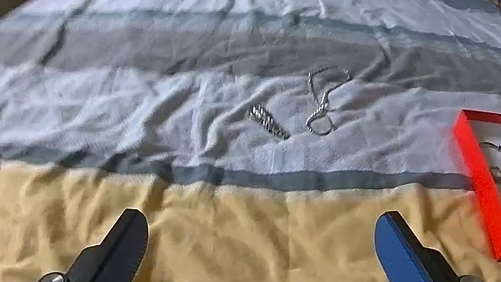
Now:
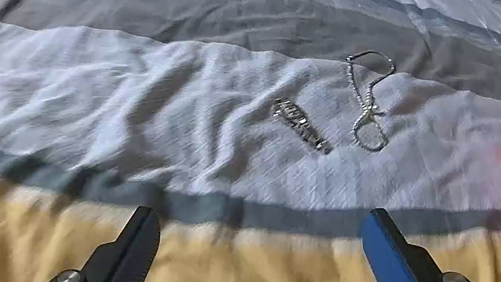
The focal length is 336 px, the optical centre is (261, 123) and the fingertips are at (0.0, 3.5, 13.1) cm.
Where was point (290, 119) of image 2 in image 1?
[259, 118]
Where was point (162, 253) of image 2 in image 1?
[166, 202]
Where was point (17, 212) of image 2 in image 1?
[70, 184]
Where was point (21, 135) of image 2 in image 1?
[70, 139]
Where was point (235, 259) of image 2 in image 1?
[214, 202]
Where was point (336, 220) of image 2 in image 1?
[288, 179]
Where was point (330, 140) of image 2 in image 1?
[288, 130]
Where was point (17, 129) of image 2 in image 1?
[67, 135]
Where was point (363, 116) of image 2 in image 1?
[316, 113]
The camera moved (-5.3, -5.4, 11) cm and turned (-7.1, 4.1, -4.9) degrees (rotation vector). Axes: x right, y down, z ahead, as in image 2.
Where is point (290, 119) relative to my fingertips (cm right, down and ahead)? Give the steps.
In image 1: (259, 118)
Lens distortion: small
With the camera's turn undone = (259, 118) rotated by (7.1, -4.1, 4.9) degrees = (237, 75)
Disparity in x = 237 - 290 = -53 px
Pixels from centre = 237 - 261 = -24 px
Depth = (focal length * move right - pixels from centre * move ahead) / disparity = (336 * (-5.3) - (-24) * 11) / (-53) = (-1780.8 - (-264)) / (-53) = -1516.8 / (-53) = 28.6 cm
Right of the camera = (x - centre x) * depth / focal length = (290 - 261) * 28.6 / 336 = 2.5 cm
Down from the camera = (y - centre y) * depth / focal length = (119 - 123) * 28.6 / 336 = -0.3 cm
Offset = (right, down, depth) - fingertips = (2.5, -0.3, 28.6) - (0.0, 3.5, 13.1) = (2.5, -3.8, 15.5) cm
Is that point where the fingertips would close? no
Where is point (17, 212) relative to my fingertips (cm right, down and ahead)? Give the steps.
In image 1: (70, 184)
Lens distortion: too large to triangulate
Depth by eye ≈ 18.1 cm
Right of the camera ≈ -16.8 cm
Down from the camera ≈ 6.1 cm
Offset = (right, down, depth) - fingertips = (-16.8, 6.1, 18.1) - (0.0, 3.5, 13.1) = (-16.8, 2.6, 5.0) cm
Is that point where the fingertips would close? no
